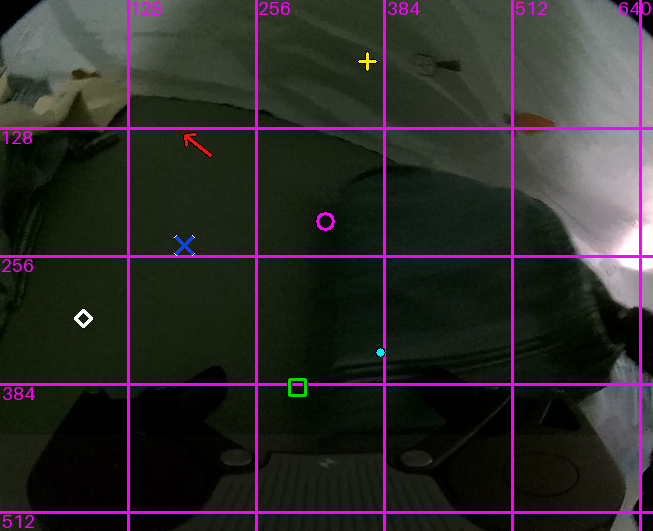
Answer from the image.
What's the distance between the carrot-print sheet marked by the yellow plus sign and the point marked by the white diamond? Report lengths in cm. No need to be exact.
33 cm
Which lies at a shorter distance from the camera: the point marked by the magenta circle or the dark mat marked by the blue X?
the dark mat marked by the blue X
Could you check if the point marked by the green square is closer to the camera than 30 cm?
yes
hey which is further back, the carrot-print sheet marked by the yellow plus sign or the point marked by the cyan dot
the carrot-print sheet marked by the yellow plus sign
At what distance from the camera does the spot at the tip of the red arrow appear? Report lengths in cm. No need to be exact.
26 cm
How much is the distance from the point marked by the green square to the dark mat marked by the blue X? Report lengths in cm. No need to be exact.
12 cm
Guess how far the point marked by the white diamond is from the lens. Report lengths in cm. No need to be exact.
15 cm
